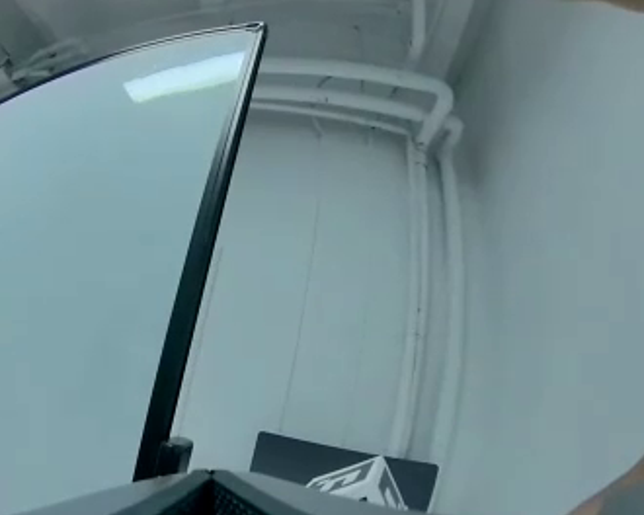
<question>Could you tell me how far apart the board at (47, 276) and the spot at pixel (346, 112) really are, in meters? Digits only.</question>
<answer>1.87</answer>
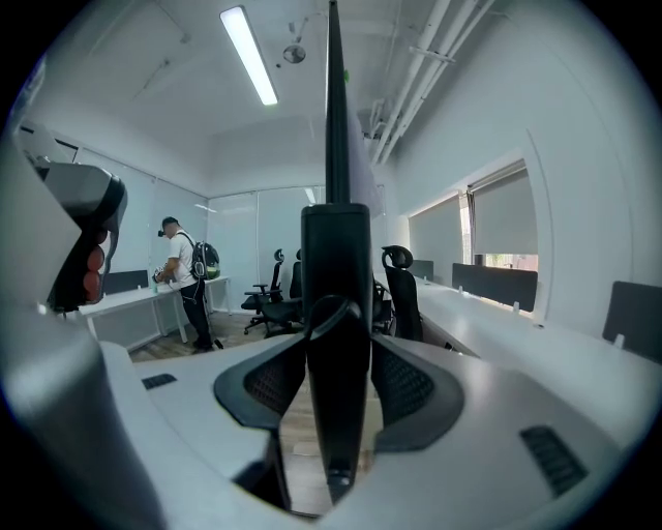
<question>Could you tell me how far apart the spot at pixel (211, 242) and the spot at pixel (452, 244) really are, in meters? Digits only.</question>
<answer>3.81</answer>
